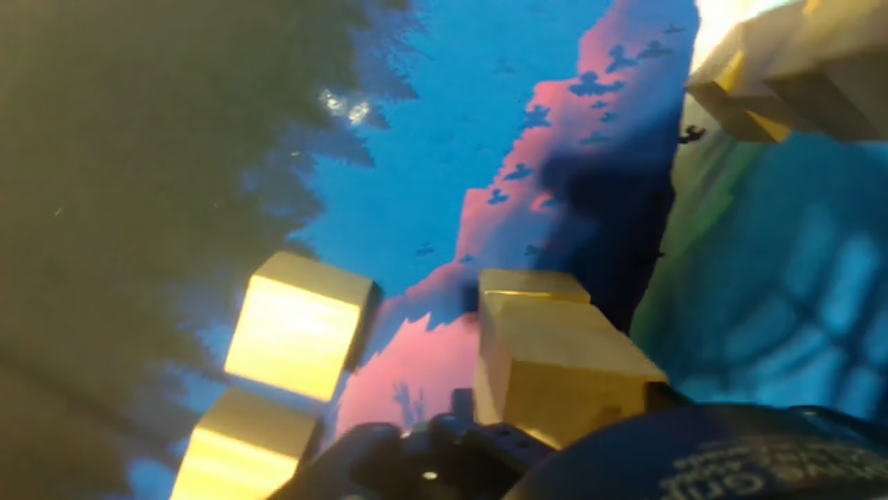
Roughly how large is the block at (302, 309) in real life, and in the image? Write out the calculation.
Real size ≈ 7.5 cm
Endpoints: (279, 386), (317, 263)
Size in the image = √((317 - 279)² + (386 - 263)²) = 129 px
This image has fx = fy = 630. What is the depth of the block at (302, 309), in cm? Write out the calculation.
Distance = focal length × real size / size in the image = 630 × 7.5 / 129 = 36.6 cm
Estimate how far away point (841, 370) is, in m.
0.42
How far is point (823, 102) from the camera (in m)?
0.26
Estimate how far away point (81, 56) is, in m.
0.36
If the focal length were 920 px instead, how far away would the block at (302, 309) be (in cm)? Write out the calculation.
Distance = focal length × real size / size in the image = 920 × 7.5 / 129 = 53.5 cm
